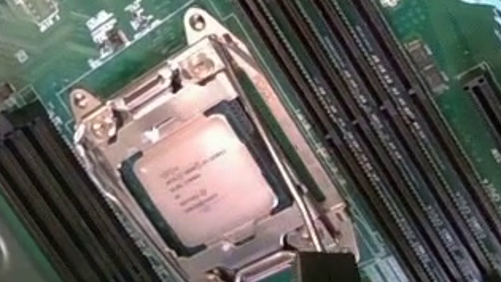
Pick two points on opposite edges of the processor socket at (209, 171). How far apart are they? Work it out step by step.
Physical size ≈ 8.4 cm
Opposite edges: (145, 75), (277, 271)
Size in the image = √((277 − 145)² + (271 − 75)²) = 236 px
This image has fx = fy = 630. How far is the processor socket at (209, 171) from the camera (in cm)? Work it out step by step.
Distance from the camera = focal length × physical size / size in the image = 630 × 8.4 / 236 = 22.4 cm
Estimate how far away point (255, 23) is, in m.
0.200
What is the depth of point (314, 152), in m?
0.211
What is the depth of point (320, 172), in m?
0.213
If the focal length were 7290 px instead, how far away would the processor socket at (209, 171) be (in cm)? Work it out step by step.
Distance from the camera = focal length × physical size / size in the image = 7290 × 8.4 / 236 = 259.5 cm
